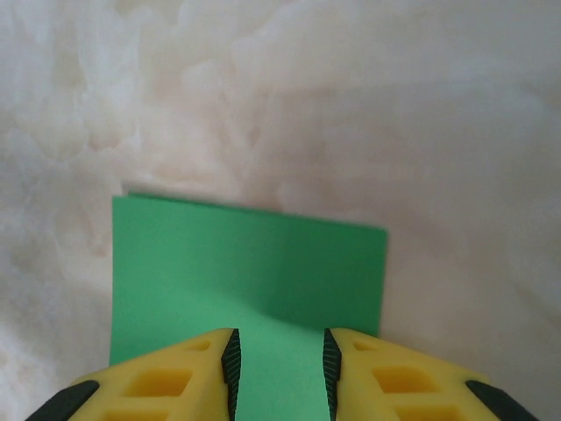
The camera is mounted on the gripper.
[request] what depth is the spot at 191,103 at
Measure in inches. Roughly is fine. Digits only.
[reply] 4
[request] Give me the depth of the spot at 355,133. Measure in inches. Roughly is fine. Digits only.
[reply] 3
[request] Judging from the image, how far is the spot at 30,315 from the spot at 355,133 (inches)? Roughly is fine. Digits only.
[reply] 8
[request] Need depth of the spot at 8,252 from the camera. Measure in inches. Roughly is fine. Digits only.
[reply] 7
[request] What's the camera depth reading for the spot at 255,79 (inches)? Roughly is fine. Digits only.
[reply] 4
[request] Checking: how far is the spot at 30,315 from my camera right now (inches)? Roughly is fine. Digits only.
[reply] 7
